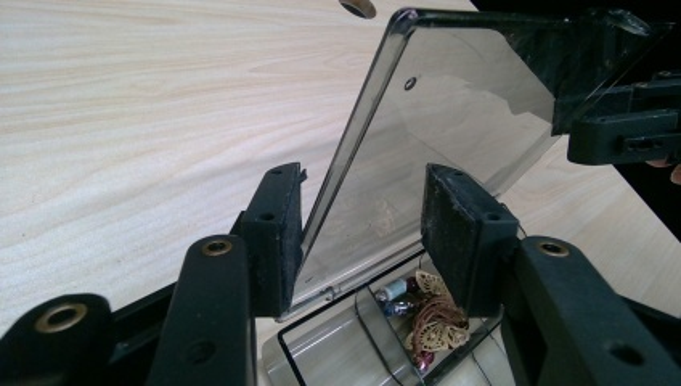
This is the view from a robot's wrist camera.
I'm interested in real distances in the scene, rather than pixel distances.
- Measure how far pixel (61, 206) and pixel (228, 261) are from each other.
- 15.6 centimeters
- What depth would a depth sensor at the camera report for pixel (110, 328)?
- 6.1 centimeters
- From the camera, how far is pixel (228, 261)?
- 6.9 centimeters
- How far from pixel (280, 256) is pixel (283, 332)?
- 7.6 centimeters
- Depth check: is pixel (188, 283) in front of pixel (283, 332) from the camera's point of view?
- Yes
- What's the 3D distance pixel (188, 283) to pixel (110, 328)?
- 1.5 centimeters
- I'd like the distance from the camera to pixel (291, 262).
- 8.7 centimeters
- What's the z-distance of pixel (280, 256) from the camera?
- 8.0 centimeters
